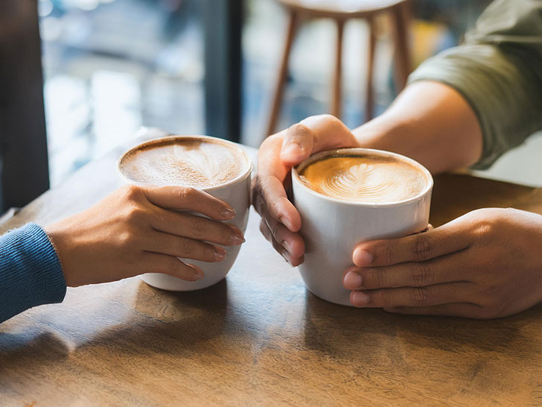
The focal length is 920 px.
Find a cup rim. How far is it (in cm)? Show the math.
Pixel: (362, 151)
Edge pixels: (291, 171), (432, 181)
Size in the image = √((432 - 291)² + (181 - 171)²) = 141 px
True size ≈ 9.1 cm
Depth = focal length × true size / size in the image = 920 × 9.1 / 141 = 59.4 cm
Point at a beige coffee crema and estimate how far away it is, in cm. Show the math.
Pixel: (363, 179)
Edge pixels: (299, 174), (426, 182)
Size in the image = √((426 - 299)² + (182 - 174)²) = 127 px
True size ≈ 8.0 cm
Depth = focal length × true size / size in the image = 920 × 8.0 / 127 = 58.0 cm
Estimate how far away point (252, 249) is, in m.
0.637
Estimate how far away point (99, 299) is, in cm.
57.7
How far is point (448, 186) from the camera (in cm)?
72.6
